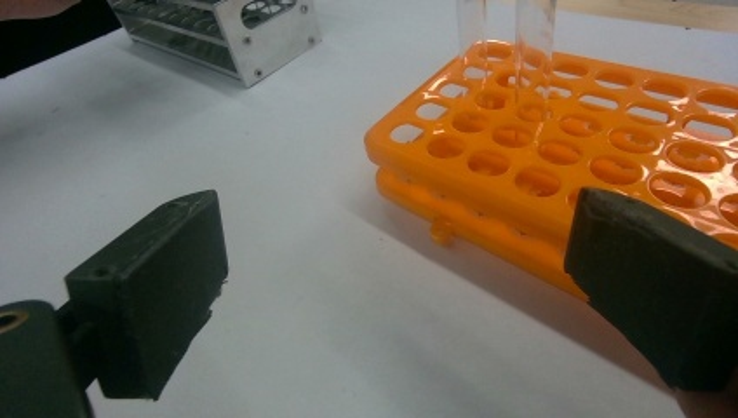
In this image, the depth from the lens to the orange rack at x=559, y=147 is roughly 17 cm.
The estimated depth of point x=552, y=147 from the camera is 17 cm.
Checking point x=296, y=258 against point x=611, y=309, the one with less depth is point x=611, y=309.
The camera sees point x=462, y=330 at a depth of 17 cm.
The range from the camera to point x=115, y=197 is 27 cm.
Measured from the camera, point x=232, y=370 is 17 cm away.
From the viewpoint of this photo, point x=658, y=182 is 15 cm away.
